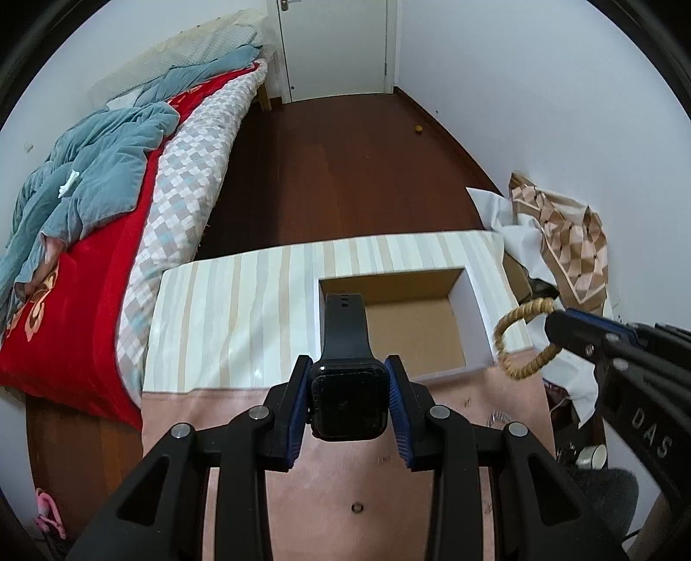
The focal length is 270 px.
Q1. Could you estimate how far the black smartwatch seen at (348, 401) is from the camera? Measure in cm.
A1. 10.1 cm

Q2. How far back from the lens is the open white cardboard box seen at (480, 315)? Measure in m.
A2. 0.263 m

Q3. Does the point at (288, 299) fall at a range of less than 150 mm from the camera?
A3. No

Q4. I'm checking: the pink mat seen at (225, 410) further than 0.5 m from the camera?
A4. No

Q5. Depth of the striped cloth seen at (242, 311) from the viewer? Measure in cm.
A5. 34.8 cm

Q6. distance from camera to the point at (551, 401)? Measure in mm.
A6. 597 mm

